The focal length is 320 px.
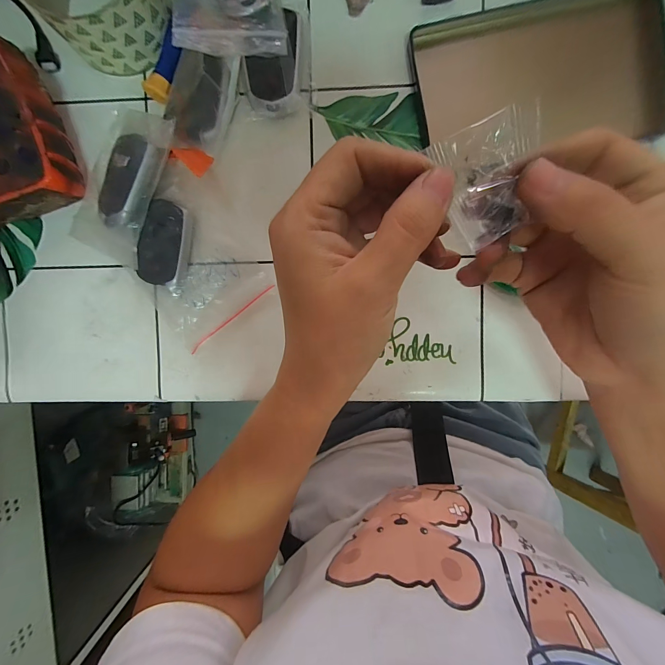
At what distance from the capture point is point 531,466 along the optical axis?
339 mm

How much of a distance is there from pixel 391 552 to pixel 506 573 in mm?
63

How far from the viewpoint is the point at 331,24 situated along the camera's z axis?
22.0cm

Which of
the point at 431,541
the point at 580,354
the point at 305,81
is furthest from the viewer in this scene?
the point at 305,81

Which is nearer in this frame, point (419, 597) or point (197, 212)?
point (419, 597)

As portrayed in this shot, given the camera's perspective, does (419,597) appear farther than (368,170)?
Yes

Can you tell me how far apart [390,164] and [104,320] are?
0.235 metres

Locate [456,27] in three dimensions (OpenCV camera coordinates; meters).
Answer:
(0.087, -0.215, 0.222)

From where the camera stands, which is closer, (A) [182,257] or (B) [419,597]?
(B) [419,597]

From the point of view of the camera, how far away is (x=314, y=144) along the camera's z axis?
0.227m

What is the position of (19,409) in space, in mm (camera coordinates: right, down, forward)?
(-462, 114, 465)

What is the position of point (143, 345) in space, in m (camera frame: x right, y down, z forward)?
(-0.142, 0.010, 0.238)

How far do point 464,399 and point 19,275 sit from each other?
0.349m

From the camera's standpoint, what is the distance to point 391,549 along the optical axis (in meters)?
0.190

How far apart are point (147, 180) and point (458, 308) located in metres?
0.229

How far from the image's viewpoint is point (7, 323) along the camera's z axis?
0.796 ft

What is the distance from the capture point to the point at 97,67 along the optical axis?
22.2 centimetres

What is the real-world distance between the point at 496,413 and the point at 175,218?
368 millimetres

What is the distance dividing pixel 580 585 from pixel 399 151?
0.244 m

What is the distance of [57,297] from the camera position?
23.9cm

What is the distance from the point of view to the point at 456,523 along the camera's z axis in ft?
0.733

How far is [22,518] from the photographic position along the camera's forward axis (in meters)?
0.472

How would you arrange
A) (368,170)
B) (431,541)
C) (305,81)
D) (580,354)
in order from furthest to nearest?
1. (305,81)
2. (431,541)
3. (580,354)
4. (368,170)
